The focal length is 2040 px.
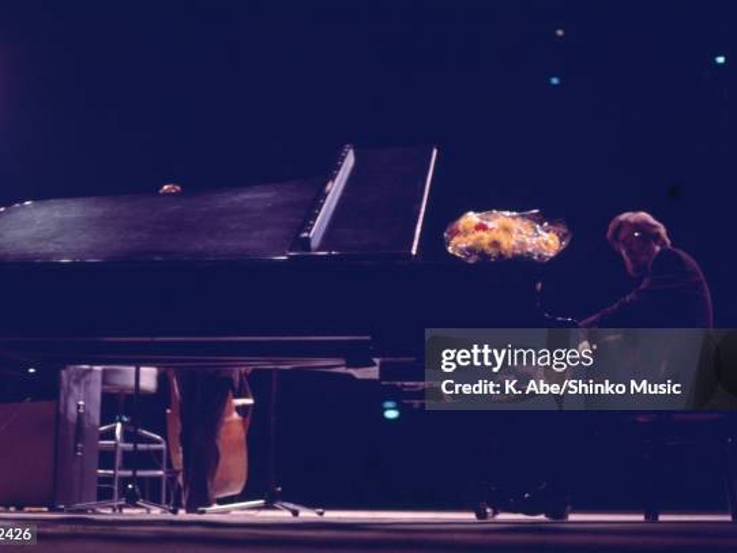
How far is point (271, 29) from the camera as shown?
36.0ft

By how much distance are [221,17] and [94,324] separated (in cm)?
432

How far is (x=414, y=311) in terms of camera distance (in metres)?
6.57

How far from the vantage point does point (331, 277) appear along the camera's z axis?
669cm

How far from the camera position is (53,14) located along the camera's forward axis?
36.2ft

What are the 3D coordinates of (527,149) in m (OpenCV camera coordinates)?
(0.82, -0.65, 10.46)

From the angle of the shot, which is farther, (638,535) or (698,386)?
(698,386)

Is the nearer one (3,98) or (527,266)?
(527,266)

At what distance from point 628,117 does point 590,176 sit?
1.25 ft

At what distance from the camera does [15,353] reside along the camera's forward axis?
7461mm

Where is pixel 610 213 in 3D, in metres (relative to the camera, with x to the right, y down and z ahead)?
(1.21, -0.32, 10.21)

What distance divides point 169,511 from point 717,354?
287cm

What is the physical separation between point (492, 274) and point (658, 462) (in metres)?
1.27

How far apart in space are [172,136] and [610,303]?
310 cm

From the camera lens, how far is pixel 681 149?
33.7ft

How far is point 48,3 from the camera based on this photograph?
10993mm

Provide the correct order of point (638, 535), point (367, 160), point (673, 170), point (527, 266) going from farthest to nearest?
1. point (673, 170)
2. point (367, 160)
3. point (527, 266)
4. point (638, 535)

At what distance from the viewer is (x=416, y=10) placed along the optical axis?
1071cm

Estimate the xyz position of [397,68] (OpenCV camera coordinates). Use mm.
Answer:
(153, -1111, 10908)

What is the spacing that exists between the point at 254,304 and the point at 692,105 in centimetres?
418

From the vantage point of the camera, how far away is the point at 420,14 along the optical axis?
10.7 m

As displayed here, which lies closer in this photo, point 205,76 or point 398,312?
point 398,312

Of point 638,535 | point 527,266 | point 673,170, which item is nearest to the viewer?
point 638,535
